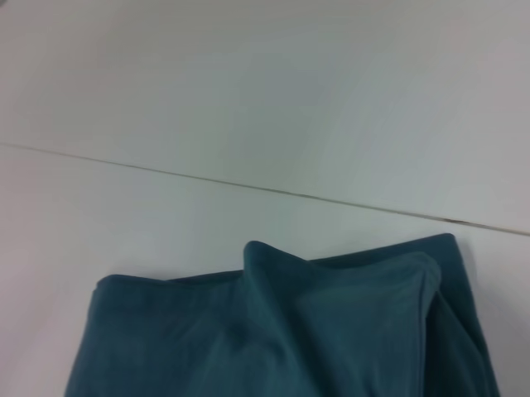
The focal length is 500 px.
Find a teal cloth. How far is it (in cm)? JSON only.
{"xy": [287, 301], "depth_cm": 33.1}
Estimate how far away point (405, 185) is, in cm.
37.4
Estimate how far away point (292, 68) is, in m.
0.495
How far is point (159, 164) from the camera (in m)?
0.458
